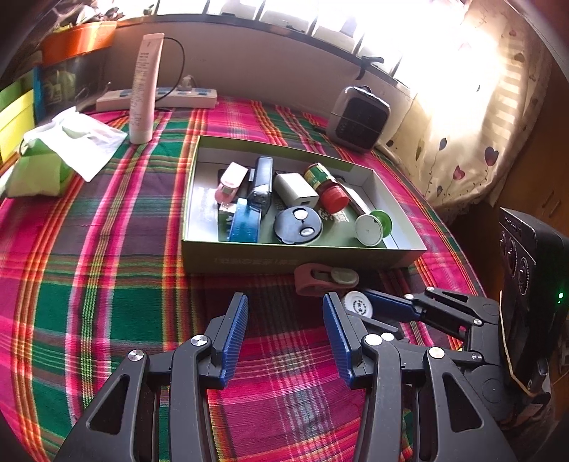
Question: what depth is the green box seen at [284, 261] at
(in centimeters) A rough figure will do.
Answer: 15 centimeters

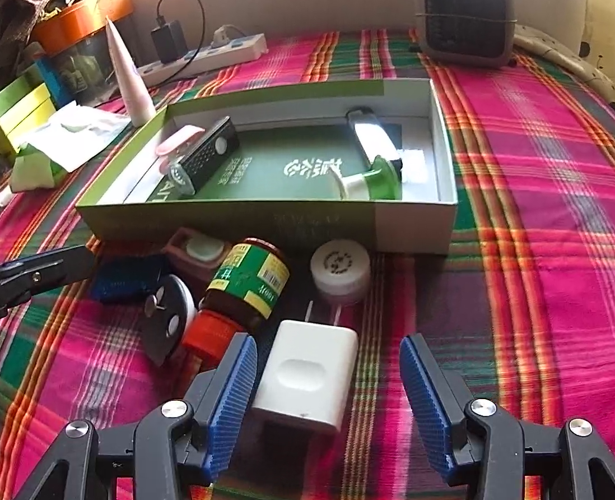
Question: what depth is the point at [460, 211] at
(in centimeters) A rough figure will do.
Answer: 19 centimeters

